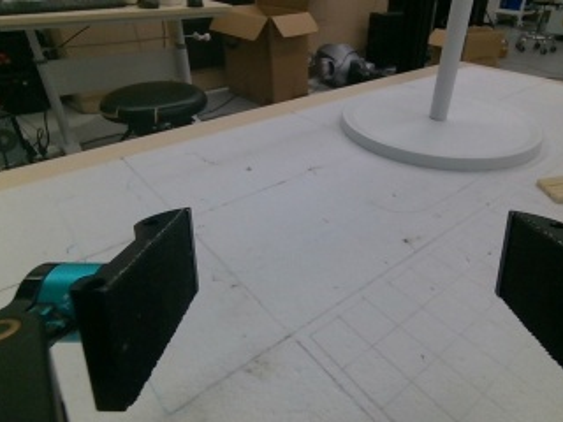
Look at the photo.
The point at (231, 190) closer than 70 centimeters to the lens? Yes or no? yes
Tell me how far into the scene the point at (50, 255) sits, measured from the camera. It's about 24.9 centimeters away.
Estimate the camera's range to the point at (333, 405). It's 15.9 centimeters away.
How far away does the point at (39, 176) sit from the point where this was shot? The camera is 33.9 centimeters from the point at (39, 176).
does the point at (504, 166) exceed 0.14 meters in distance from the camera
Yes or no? yes
